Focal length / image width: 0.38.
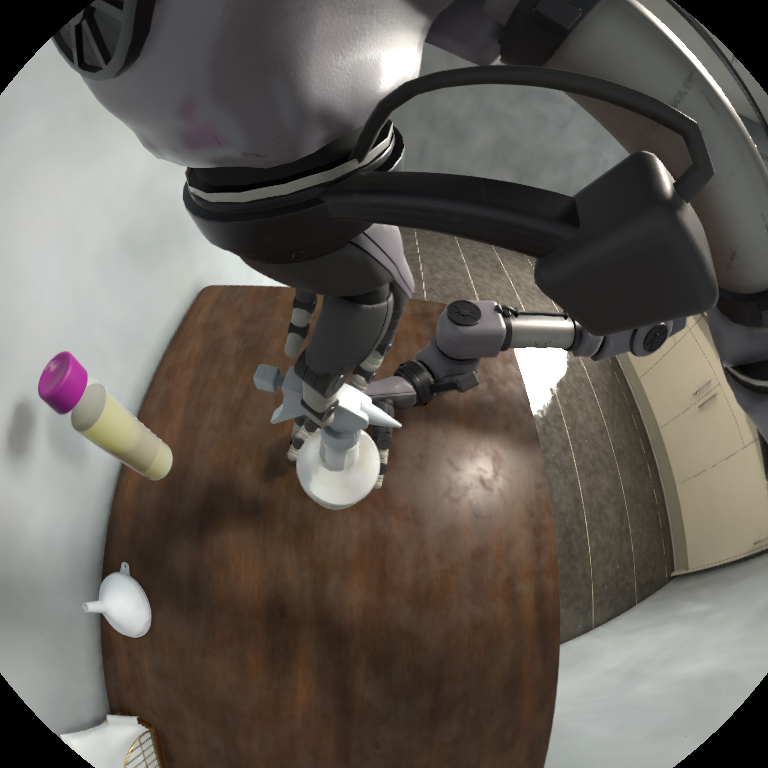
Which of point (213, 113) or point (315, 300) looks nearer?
point (213, 113)

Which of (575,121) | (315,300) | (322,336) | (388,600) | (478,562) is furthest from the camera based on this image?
(575,121)

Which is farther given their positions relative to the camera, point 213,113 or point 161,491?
point 161,491

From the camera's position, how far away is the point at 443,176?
0.041 meters

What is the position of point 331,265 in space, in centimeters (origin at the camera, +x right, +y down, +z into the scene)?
(-1.6, -3.6, 8.2)

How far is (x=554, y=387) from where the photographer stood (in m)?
1.590

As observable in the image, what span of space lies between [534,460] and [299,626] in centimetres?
43.3

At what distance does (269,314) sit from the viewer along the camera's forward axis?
20.65 inches

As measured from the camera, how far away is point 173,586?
9.68 inches

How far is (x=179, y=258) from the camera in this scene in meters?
0.437

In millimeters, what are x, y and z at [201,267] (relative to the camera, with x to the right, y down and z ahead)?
(-416, -265, 532)

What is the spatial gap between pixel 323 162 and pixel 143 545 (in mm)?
479

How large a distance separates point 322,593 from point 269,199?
0.386 metres

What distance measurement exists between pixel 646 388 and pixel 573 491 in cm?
112.9

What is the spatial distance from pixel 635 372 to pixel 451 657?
95.90 inches

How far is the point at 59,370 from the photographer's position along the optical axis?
0.477 feet

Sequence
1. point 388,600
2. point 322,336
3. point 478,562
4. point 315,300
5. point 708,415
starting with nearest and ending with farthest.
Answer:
point 322,336 → point 315,300 → point 388,600 → point 478,562 → point 708,415

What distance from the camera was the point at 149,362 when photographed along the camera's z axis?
15.74 inches

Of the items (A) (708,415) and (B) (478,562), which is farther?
(A) (708,415)

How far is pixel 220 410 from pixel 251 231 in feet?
1.383

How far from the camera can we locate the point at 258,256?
0.068 m

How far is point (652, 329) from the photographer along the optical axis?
0.924 ft

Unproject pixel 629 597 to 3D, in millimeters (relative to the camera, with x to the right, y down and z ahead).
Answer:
(1369, 1190, 871)
